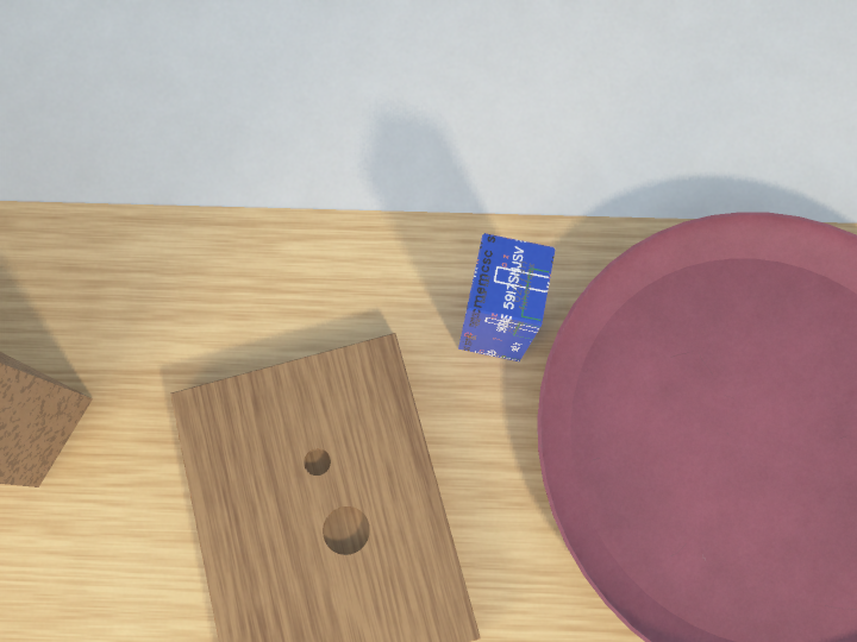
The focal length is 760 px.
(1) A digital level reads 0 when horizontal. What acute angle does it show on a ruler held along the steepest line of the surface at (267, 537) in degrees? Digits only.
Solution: 0
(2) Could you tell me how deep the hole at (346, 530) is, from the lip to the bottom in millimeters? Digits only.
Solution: 6
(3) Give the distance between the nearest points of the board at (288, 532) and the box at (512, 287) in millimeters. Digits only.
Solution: 27
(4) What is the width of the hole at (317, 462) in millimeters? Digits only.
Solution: 12
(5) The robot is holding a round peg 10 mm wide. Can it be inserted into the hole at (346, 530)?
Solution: Yep.
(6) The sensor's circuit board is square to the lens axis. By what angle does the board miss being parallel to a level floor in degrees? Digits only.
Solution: 15
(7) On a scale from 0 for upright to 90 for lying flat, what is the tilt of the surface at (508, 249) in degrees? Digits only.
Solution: 90
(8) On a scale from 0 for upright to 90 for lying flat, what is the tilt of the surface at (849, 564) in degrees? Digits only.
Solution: 90
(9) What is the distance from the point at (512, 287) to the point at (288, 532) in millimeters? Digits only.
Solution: 142
